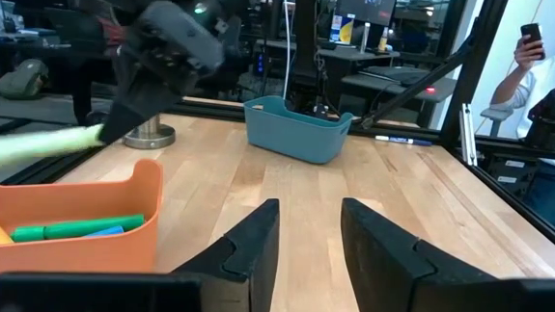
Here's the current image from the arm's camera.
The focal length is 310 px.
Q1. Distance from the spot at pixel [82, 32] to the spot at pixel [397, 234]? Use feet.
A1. approximately 8.5 feet

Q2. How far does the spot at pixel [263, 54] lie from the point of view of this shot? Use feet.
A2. approximately 4.7 feet

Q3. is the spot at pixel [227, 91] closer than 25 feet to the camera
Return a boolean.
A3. true

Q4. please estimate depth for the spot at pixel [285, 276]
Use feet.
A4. approximately 1.1 feet

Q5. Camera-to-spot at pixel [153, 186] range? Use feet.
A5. approximately 1.2 feet

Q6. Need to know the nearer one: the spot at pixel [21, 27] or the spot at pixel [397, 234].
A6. the spot at pixel [397, 234]

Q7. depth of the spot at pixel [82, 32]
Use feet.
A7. approximately 7.0 feet

